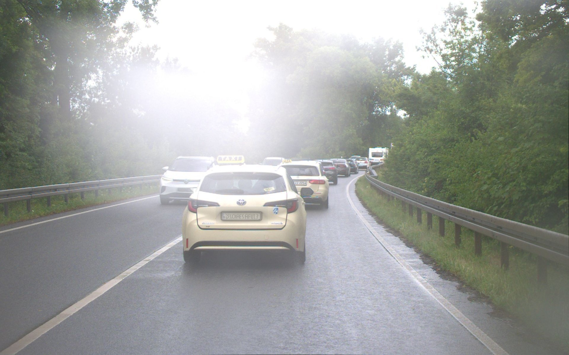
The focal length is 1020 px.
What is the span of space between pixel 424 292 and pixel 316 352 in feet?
12.8

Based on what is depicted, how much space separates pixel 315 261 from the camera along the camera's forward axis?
15020 millimetres

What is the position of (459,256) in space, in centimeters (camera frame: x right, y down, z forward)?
(263, 122, 1504)

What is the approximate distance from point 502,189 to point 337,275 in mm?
5032

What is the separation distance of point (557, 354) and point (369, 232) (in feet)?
43.1

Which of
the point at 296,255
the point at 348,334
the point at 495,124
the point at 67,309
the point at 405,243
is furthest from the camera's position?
the point at 495,124

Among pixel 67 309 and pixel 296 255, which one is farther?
pixel 296 255

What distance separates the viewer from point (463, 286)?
1250cm

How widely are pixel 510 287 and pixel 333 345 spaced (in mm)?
3506

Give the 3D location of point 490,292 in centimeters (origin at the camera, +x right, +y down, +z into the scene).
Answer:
(228, 129, 1118)

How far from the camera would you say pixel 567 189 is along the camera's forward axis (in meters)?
16.2

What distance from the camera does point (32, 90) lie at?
3240 cm

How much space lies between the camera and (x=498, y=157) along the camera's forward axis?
20452mm

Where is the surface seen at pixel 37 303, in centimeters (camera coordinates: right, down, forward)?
(-256, 135, 1063)

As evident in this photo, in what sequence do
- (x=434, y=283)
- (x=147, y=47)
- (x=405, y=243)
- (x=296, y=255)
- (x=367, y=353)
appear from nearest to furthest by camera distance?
(x=367, y=353)
(x=434, y=283)
(x=296, y=255)
(x=405, y=243)
(x=147, y=47)

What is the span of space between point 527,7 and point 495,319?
10721 millimetres

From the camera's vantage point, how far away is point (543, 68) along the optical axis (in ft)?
66.9

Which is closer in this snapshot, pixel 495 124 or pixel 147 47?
pixel 495 124

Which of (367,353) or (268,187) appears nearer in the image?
(367,353)

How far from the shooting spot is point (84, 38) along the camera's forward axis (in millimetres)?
29790

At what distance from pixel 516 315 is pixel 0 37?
2165 cm

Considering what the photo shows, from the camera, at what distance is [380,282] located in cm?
1276

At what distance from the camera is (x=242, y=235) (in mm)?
13432
